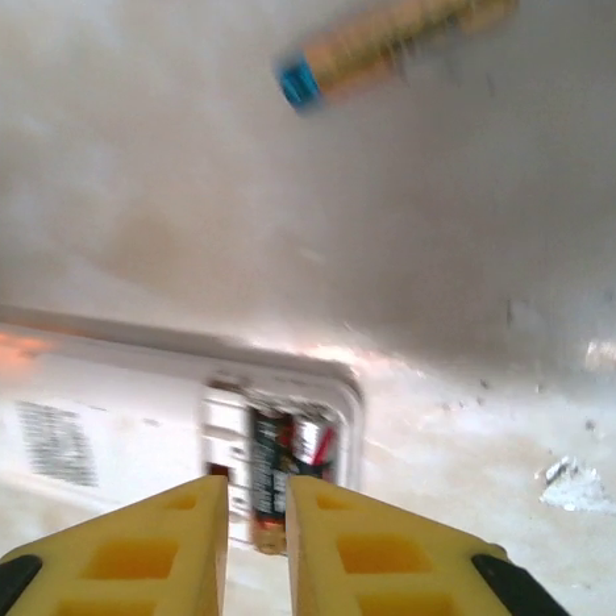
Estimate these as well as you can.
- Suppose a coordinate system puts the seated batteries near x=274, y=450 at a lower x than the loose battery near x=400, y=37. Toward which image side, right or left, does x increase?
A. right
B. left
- A. right
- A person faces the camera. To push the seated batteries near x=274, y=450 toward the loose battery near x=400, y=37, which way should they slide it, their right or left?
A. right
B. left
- B. left
